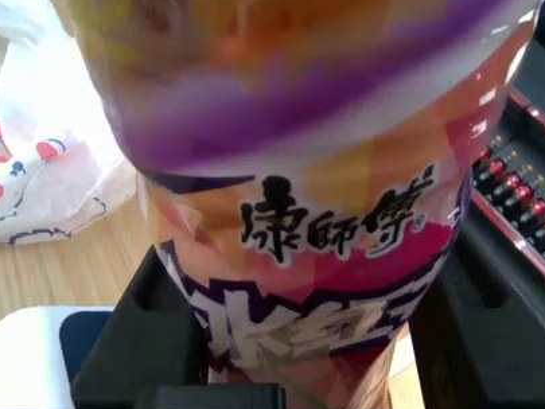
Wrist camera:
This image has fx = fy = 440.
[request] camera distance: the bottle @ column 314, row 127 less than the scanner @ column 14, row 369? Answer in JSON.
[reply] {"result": true}
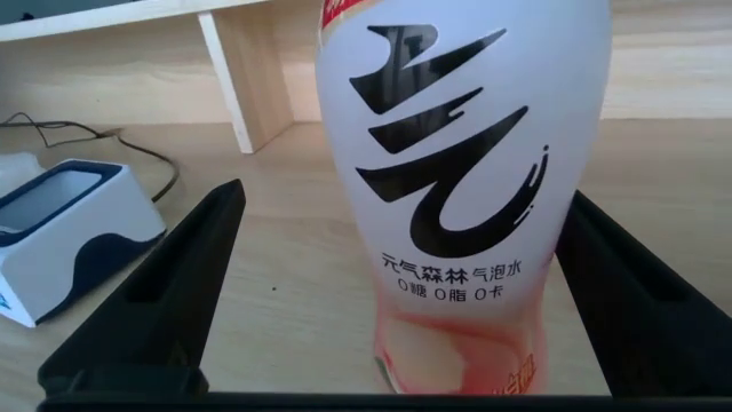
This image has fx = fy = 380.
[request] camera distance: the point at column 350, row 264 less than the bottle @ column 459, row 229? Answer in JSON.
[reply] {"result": false}
